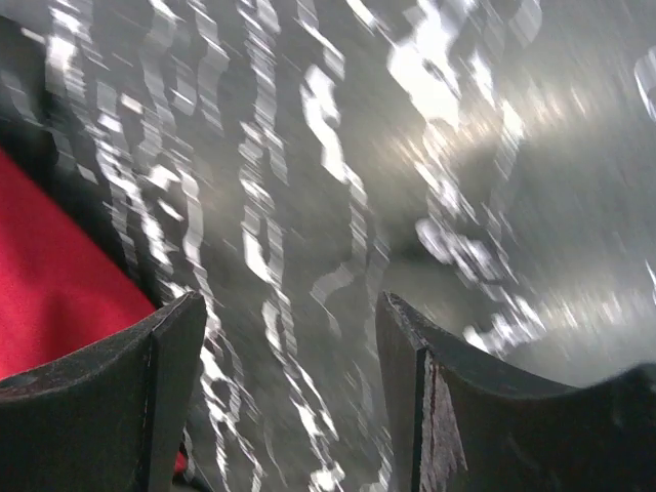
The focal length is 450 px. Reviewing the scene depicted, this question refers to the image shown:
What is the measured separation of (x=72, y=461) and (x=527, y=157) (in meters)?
0.199

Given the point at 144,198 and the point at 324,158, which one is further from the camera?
the point at 144,198

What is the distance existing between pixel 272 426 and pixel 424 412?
0.675ft

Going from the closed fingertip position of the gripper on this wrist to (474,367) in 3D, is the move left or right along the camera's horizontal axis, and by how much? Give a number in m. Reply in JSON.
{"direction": "right", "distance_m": 0.040}

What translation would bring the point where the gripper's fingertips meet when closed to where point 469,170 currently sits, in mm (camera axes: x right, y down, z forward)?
(79, -54, 60)

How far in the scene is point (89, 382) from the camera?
2.84 inches

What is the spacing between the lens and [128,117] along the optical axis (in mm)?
270

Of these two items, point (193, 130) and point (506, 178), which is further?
point (193, 130)

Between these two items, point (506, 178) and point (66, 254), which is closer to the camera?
point (506, 178)

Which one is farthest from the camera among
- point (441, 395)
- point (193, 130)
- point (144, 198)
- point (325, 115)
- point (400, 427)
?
point (144, 198)

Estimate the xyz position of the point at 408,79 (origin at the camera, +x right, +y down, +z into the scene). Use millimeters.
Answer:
(38, -78, 211)

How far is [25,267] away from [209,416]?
0.144 meters

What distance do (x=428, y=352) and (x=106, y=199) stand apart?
263mm

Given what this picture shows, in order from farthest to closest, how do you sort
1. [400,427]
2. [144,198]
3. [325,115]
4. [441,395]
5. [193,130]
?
1. [144,198]
2. [193,130]
3. [325,115]
4. [400,427]
5. [441,395]

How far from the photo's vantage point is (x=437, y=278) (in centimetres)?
22.2

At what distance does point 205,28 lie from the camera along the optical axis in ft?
0.793

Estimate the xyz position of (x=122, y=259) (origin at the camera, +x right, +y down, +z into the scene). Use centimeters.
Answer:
(-13.7, 0.9, 29.0)

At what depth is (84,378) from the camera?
74 mm

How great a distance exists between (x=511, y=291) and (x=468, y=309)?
0.022 meters

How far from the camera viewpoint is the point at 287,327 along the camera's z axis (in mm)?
257

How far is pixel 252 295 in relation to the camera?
0.856 feet

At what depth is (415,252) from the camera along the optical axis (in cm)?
22.4

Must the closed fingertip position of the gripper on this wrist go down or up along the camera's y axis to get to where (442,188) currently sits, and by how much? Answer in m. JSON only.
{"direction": "up", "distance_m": 0.047}

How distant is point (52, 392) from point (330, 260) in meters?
0.181

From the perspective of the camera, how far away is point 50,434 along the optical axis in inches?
2.31

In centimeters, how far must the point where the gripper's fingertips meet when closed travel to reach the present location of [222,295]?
13.0

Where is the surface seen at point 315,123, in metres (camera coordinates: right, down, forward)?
(-0.007, -0.063, 0.230)
